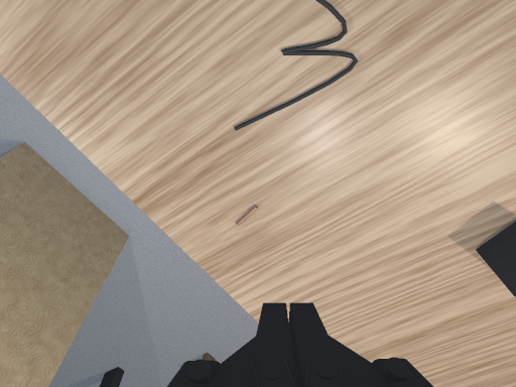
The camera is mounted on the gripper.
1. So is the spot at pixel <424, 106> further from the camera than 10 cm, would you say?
Yes.
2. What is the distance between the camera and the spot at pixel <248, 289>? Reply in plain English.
Around 45.5 cm.
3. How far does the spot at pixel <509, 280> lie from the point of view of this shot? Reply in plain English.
Roughly 36.5 cm.
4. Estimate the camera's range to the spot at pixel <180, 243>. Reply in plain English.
41.4 cm or so.
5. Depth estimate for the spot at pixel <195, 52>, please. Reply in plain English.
The spot at pixel <195, 52> sits about 30.3 cm away.
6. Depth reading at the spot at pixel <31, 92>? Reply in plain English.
The camera is 32.1 cm from the spot at pixel <31, 92>.
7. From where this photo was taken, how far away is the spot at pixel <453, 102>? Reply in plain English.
Close to 32.4 cm.
